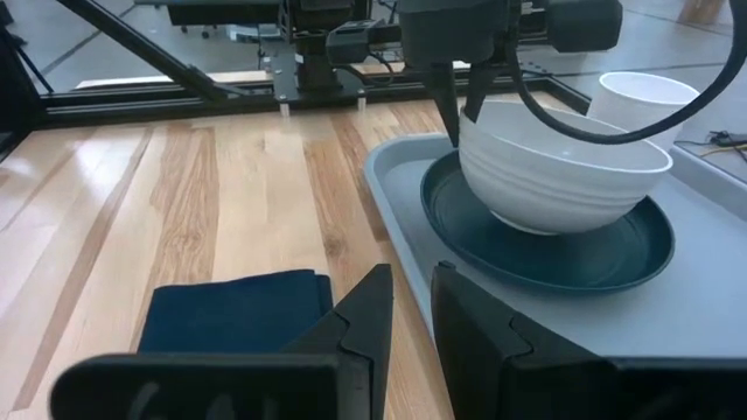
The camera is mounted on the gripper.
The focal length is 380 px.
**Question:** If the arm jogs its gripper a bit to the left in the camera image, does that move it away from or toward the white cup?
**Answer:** away from

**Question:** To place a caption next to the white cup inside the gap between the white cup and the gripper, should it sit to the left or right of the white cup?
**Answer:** left

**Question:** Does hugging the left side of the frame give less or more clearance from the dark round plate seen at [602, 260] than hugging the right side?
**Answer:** more

